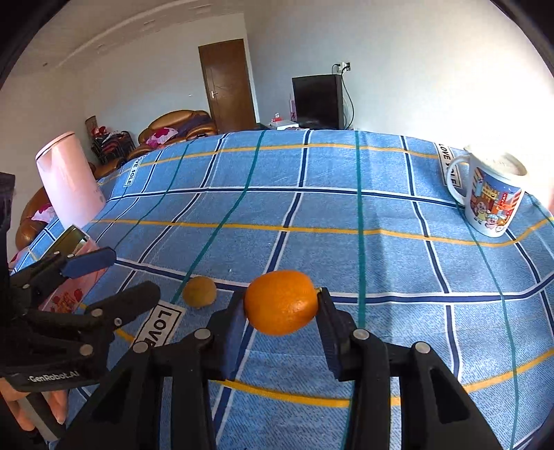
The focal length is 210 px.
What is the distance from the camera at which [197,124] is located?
292.4 cm

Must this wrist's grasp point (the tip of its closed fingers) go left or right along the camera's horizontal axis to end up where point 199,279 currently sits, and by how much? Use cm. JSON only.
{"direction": "left", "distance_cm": 6.4}

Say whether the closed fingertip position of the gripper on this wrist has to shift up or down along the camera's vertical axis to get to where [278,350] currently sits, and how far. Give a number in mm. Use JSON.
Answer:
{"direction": "down", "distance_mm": 38}

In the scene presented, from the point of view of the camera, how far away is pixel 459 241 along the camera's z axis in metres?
0.176

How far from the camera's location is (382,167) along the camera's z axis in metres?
0.261

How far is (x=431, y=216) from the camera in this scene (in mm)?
211

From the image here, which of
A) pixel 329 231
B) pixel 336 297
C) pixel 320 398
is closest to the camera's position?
pixel 320 398

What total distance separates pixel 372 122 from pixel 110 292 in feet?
5.070

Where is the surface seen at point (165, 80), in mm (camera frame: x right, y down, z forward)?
(-2119, -2936, 2691)

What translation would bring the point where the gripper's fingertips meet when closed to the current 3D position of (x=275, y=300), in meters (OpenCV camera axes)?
(-0.003, -0.007, -0.031)

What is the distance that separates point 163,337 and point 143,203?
28.5cm

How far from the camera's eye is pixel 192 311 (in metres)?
0.159

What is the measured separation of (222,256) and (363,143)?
253mm

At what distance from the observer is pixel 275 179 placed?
0.292m

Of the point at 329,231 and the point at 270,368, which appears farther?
the point at 329,231

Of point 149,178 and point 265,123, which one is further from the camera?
point 265,123

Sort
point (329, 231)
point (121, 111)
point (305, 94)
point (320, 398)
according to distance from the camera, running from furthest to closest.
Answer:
1. point (121, 111)
2. point (305, 94)
3. point (329, 231)
4. point (320, 398)

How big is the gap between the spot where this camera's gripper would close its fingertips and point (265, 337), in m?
0.035

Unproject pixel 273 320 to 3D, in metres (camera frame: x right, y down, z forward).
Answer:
(-0.003, 0.039, 0.096)

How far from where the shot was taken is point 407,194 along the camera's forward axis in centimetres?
24.3

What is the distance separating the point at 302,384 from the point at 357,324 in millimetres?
56

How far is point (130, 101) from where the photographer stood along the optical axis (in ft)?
8.626

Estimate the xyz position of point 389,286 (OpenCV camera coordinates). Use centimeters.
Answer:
(8.7, 3.8, 15.0)

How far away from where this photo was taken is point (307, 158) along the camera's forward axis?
29.2 centimetres

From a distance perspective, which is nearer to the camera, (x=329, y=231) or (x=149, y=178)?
(x=329, y=231)

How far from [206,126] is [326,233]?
3427 millimetres

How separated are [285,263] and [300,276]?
0.263 feet
